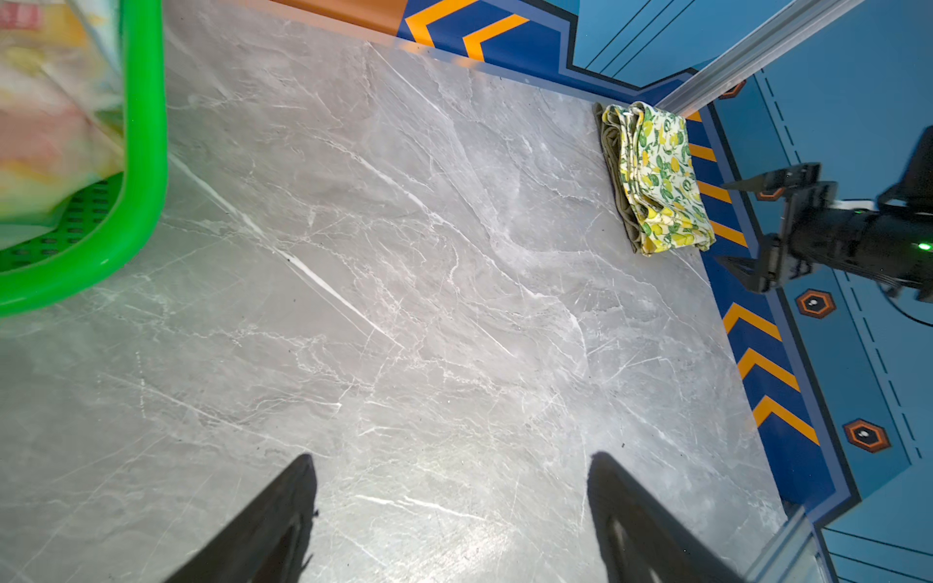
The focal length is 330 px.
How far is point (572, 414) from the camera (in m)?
0.376
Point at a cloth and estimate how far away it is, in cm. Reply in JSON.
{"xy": [643, 134], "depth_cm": 50.4}
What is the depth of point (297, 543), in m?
0.081
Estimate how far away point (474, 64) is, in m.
0.448
